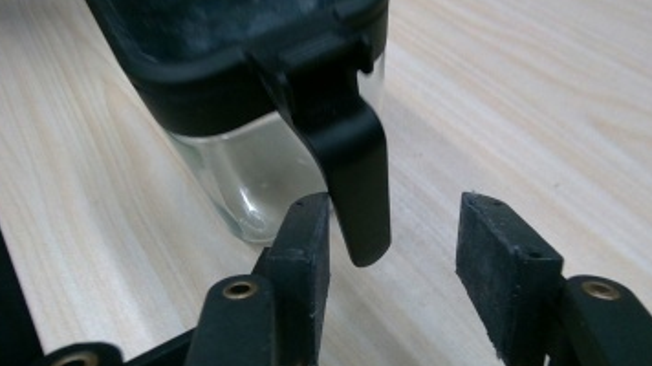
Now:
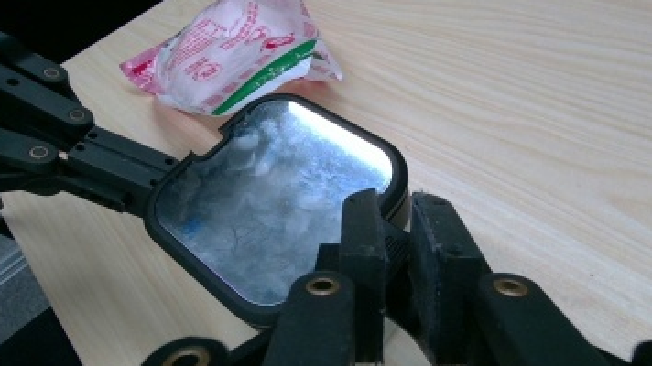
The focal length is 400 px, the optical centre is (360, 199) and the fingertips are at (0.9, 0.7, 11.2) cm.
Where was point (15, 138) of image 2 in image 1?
out of view
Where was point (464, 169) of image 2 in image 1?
[450, 66]
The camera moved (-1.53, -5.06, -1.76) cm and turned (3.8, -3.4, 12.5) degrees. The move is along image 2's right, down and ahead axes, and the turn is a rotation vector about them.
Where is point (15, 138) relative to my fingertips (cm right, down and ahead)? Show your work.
Match in image 1: out of view, so can't triangulate
Depth ≈ 13.5 cm
Right of the camera ≈ -11.8 cm
Down from the camera ≈ -2.1 cm
From the fingertips = (right, down, depth) − fingertips = (-11.8, -2.1, 13.5) − (0.9, 0.7, 11.2) = (-12.7, -2.8, 2.3) cm
Is that point where the fingertips would close? no
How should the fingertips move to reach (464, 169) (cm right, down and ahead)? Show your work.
Match in image 1: (450, 66)
Lens distortion: small
Without the rotation = (450, 66) rotated by (-3.8, 3.4, -12.5) degrees = (445, 75)
Shift in y = 75 − 169 = -94 px
Pixels from centre = 75 − 199 = -124 px
Depth = (focal length × move down − pixels from centre × move ahead) ÷ shift = (400 × (-5.06) − (-124) × (-1.76)) ÷ (-94) = (-2024 − 218.24) ÷ (-94) = -2242.24 ÷ (-94) = 23.9 cm
Right of the camera = (x − centre x) × depth ÷ focal length = (464 − 360) × 23.9 ÷ 400 = 6.2 cm
Down from the camera = (y − centre y) × depth ÷ focal length = (169 − 199) × 23.9 ÷ 400 = -1.8 cm
From the fingertips = (right, down, depth) − fingertips = (6.2, -1.8, 23.9) − (0.9, 0.7, 11.2) = (5.3, -2.5, 12.7) cm
Is that point where the fingertips would close? no
